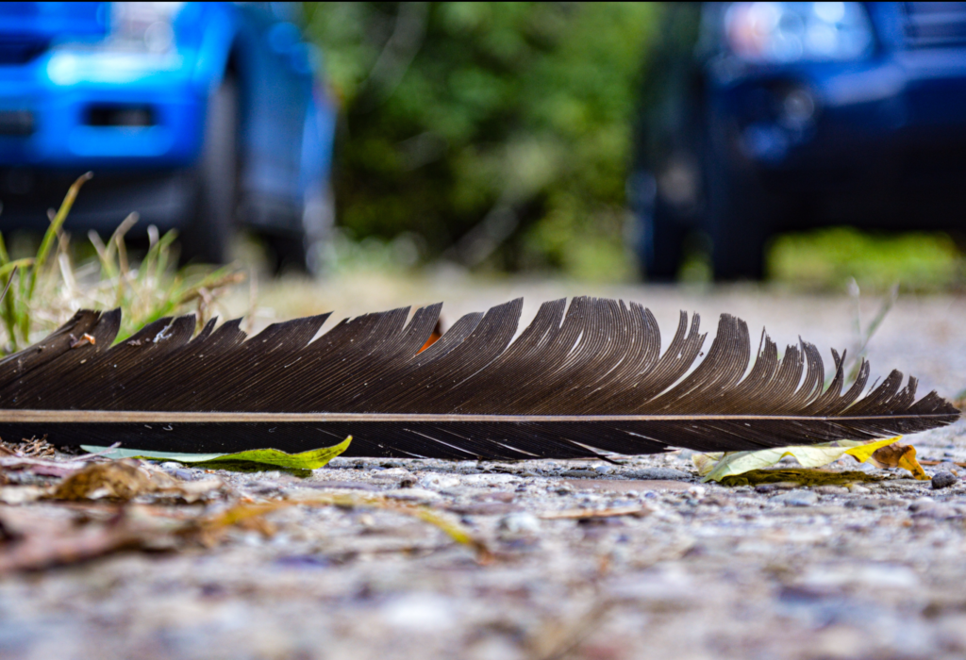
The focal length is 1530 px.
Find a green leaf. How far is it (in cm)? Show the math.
Pixel: (236, 458)
Edge pixels: (81, 447), (344, 451)
Apparent size = sqrt((344 - 81)^2 + (451 - 447)^2) = 263 px
True size: about 5.1 cm
Depth = focal length * true size / apparent size = 1530 * 5.1 / 263 = 29.7 cm
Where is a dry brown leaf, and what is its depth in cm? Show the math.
Pixel: (129, 483)
Edge pixels: (54, 486), (223, 485)
Apparent size = sqrt((223 - 54)^2 + (486 - 485)^2) = 169 px
True size: about 2.9 cm
Depth = focal length * true size / apparent size = 1530 * 2.9 / 169 = 26.3 cm
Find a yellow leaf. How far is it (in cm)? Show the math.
Pixel: (806, 457)
Edge pixels: (695, 463), (914, 452)
Apparent size = sqrt((914 - 695)^2 + (463 - 452)^2) = 219 px
True size: about 4.3 cm
Depth = focal length * true size / apparent size = 1530 * 4.3 / 219 = 30.0 cm
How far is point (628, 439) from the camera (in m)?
0.300
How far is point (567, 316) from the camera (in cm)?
30.7
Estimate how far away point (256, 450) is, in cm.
29.9
